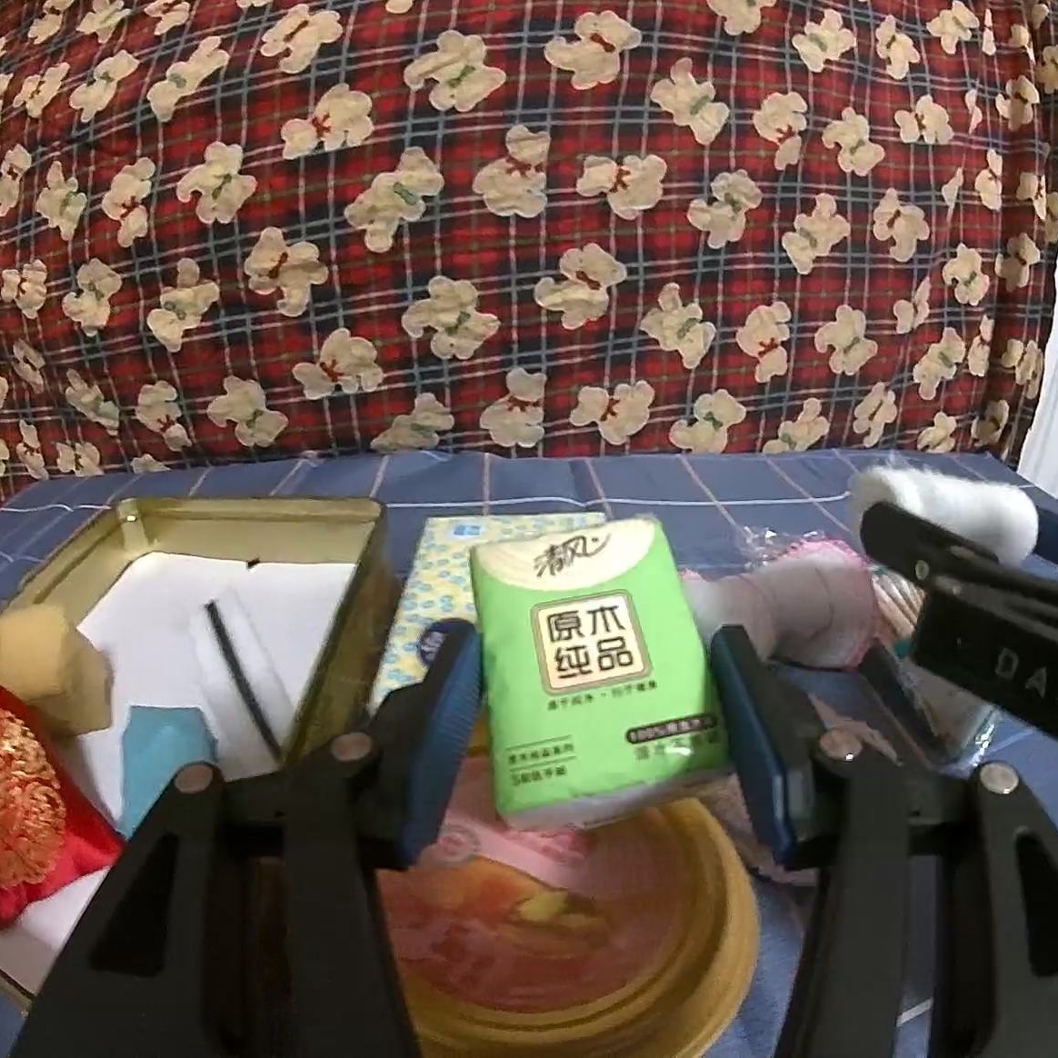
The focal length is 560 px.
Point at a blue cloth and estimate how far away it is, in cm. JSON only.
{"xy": [159, 740], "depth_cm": 14.8}
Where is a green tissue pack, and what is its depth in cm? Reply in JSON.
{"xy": [599, 682], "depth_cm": 10.6}
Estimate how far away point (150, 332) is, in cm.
35.0
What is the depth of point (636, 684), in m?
0.105
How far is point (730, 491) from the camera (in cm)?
45.3
